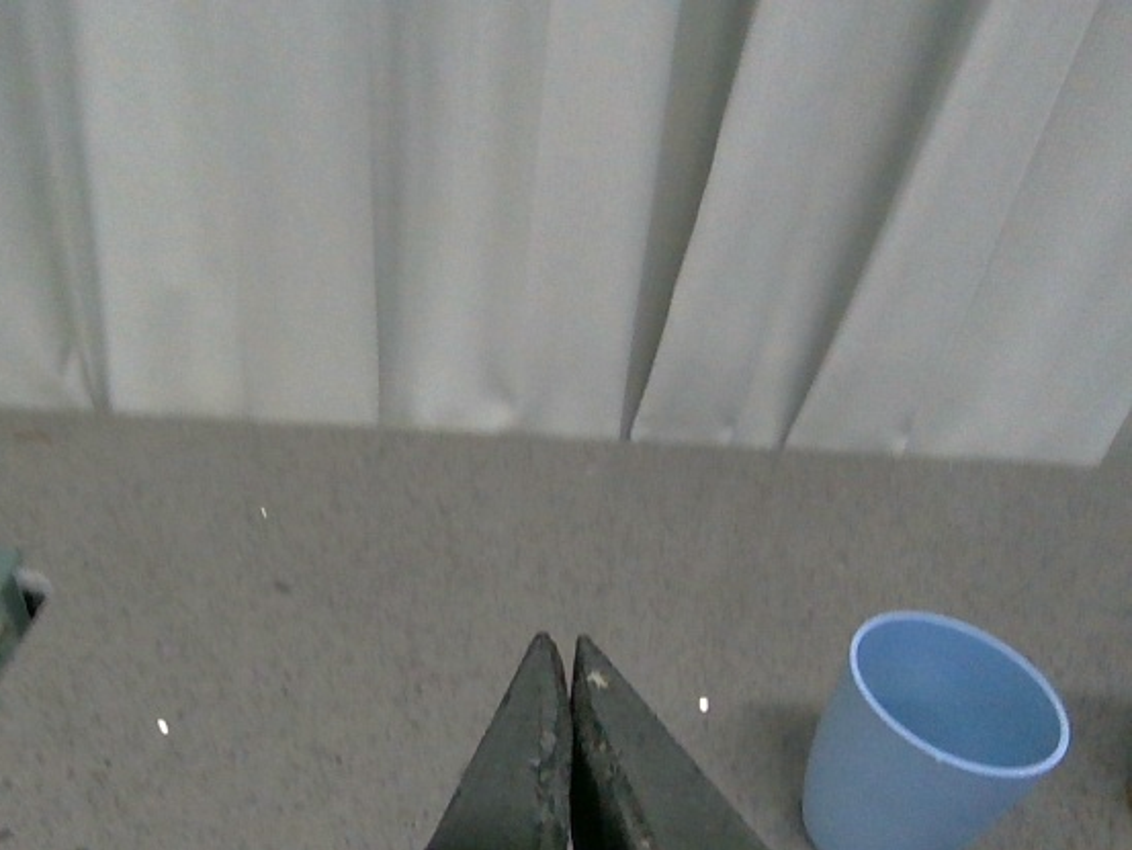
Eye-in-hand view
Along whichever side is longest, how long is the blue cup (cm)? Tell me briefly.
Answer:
around 11.7 centimetres
